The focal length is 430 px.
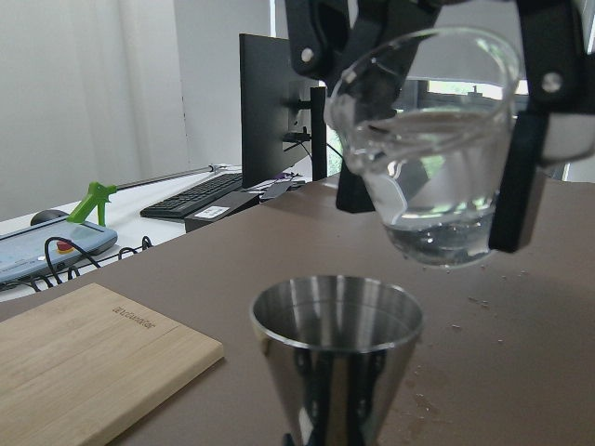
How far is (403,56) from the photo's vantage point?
0.463ft

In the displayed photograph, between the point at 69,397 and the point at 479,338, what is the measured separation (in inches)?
16.38

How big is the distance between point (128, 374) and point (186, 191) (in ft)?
3.17

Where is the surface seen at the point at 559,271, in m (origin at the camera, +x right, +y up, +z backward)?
(0.383, -0.068, -0.633)

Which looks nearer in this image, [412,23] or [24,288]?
[412,23]

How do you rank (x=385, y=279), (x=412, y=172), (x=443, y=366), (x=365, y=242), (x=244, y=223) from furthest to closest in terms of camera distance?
(x=244, y=223)
(x=365, y=242)
(x=385, y=279)
(x=443, y=366)
(x=412, y=172)

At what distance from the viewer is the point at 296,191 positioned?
1.04 m

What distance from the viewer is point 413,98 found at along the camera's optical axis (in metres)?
0.14

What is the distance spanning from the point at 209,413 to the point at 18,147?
8.048 ft

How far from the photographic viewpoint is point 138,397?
14.85 inches

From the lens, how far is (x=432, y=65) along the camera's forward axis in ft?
0.43

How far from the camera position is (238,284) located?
0.60m

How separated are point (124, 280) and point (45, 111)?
2218 millimetres

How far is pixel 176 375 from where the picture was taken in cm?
40.3

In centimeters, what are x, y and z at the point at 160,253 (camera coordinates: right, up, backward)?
(-22.5, -4.5, -70.6)

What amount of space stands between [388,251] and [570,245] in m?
0.31

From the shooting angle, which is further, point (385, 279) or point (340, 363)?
point (385, 279)

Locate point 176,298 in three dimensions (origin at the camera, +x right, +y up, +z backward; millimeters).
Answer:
(-161, -97, -570)

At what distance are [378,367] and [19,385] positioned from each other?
15.59 inches

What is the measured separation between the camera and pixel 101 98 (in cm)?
248.2

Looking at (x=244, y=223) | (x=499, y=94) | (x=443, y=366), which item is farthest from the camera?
(x=244, y=223)

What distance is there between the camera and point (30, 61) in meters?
2.27

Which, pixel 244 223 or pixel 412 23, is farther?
pixel 244 223
